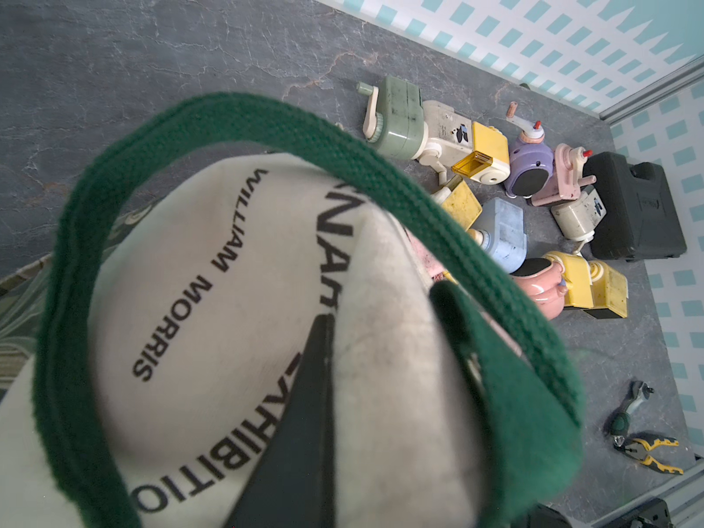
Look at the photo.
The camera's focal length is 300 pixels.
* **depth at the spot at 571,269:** 49.9 cm
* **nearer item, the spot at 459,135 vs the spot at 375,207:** the spot at 375,207
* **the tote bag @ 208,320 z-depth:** 10.9 cm
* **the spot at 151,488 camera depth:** 9.6 cm
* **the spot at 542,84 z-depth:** 65.0 cm
